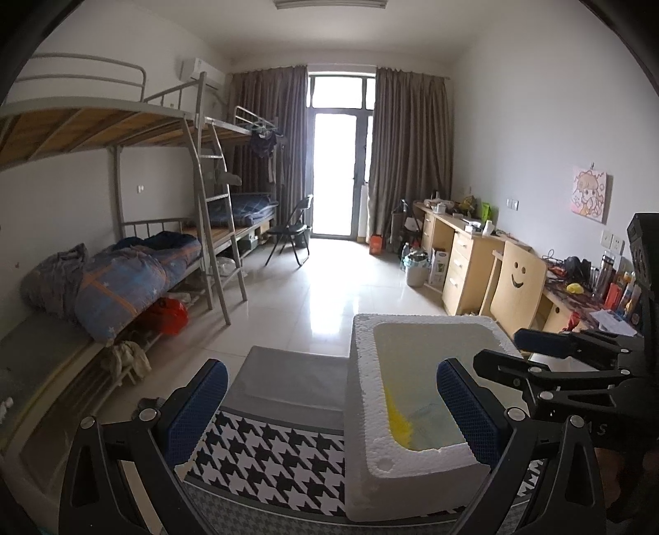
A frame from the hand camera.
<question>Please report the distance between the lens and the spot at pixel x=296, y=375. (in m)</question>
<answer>0.39</answer>
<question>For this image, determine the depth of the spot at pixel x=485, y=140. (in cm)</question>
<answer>206</answer>
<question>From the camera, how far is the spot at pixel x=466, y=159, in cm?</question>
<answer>259</answer>
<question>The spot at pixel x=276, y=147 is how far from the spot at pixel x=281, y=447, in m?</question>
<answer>3.40</answer>
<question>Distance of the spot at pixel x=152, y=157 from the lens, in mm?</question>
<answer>1899</answer>
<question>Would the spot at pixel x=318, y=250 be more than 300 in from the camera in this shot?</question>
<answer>Nope.</answer>
